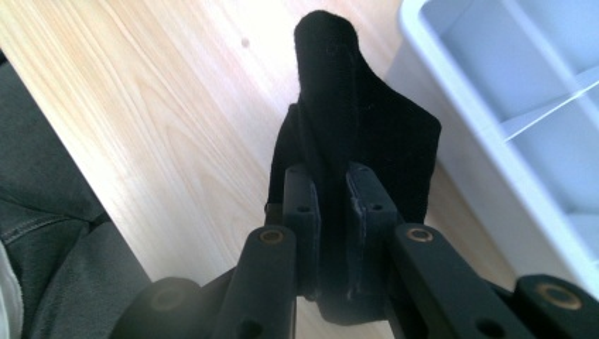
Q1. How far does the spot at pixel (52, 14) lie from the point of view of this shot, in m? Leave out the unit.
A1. 0.229

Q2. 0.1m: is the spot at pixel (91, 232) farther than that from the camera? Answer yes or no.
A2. Yes.

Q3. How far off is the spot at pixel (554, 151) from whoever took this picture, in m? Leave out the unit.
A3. 0.205

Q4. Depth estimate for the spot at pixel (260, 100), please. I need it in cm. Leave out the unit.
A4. 21.8

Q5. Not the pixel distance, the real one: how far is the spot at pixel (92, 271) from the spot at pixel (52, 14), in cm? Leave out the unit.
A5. 22.8

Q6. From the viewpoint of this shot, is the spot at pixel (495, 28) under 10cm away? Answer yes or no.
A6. No.

